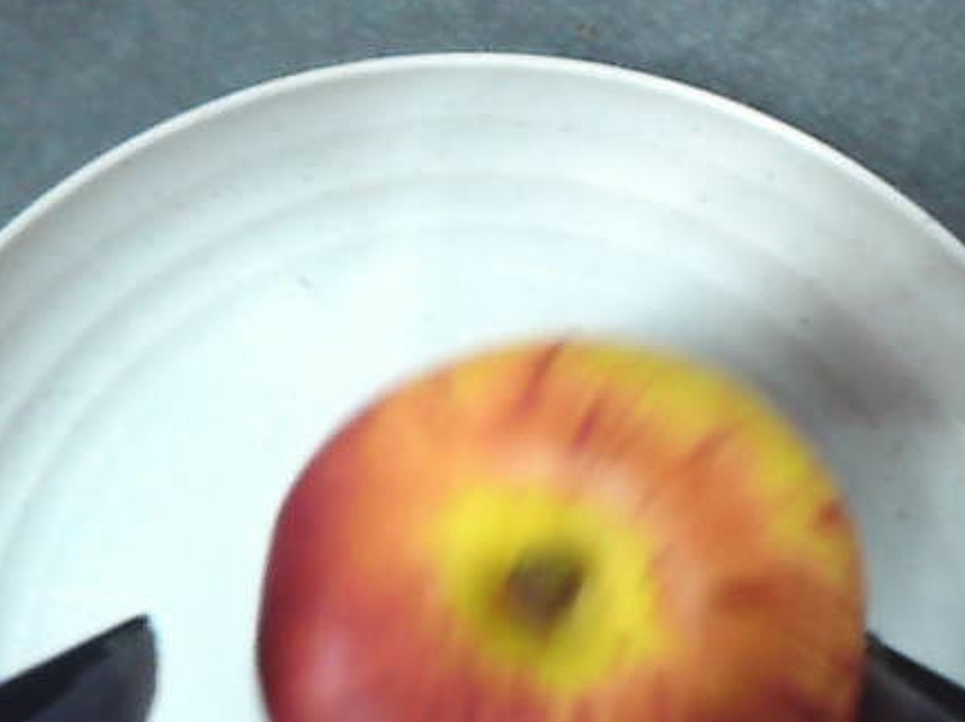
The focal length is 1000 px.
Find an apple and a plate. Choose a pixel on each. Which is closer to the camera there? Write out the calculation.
Apple: at (560, 651), depth ≈ 9.7 cm
Plate: at (70, 457), depth ≈ 16.6 cm
Comparison: 9.7 < 16.6
Closer to the camera: apple
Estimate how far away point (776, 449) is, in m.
0.106
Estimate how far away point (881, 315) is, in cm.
15.6
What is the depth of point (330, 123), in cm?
15.9
